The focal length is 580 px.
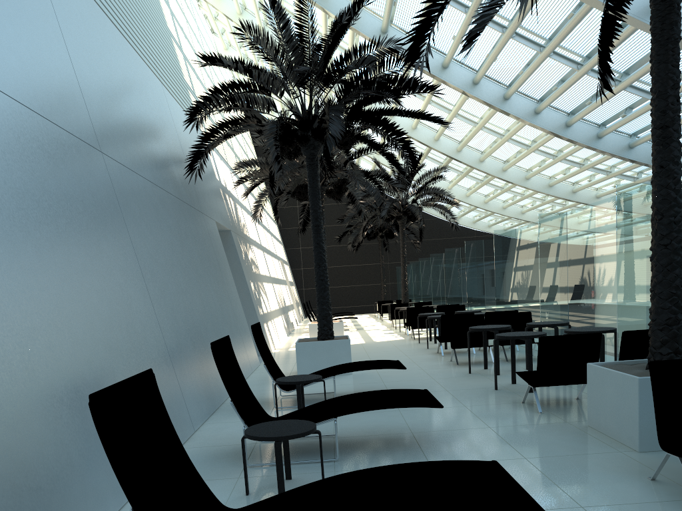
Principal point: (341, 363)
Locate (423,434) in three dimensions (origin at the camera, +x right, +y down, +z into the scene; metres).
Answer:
(0.85, 0.74, 5.99)

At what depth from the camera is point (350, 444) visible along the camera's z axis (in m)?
5.79

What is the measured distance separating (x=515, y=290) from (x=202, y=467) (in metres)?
9.83

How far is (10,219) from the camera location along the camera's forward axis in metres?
4.01

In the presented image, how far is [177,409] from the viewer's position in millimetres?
6384

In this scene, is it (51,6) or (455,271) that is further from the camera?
(455,271)

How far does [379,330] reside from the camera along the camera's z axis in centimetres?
2111

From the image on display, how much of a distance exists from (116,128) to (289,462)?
16.4ft

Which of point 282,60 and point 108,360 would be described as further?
point 282,60

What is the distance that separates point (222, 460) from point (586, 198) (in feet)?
70.1

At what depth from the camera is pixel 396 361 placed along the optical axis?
8.55m

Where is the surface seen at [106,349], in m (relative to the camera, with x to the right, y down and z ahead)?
(-2.01, -0.12, 4.97)

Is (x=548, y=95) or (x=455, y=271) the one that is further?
(x=455, y=271)

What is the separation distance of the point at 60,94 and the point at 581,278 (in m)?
8.07

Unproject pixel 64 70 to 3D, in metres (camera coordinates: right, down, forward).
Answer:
(-2.84, -3.01, 5.95)

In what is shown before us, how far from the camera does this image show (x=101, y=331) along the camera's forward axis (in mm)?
4987

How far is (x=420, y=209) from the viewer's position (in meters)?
21.9

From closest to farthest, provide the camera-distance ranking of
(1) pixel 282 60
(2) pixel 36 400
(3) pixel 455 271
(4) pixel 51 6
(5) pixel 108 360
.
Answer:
(2) pixel 36 400, (5) pixel 108 360, (4) pixel 51 6, (1) pixel 282 60, (3) pixel 455 271

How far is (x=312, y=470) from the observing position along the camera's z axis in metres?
5.05

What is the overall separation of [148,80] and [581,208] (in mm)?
7646

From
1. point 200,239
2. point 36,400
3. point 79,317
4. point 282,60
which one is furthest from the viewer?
point 200,239

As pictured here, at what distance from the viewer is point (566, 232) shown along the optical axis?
10.3 meters

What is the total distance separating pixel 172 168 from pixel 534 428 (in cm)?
734
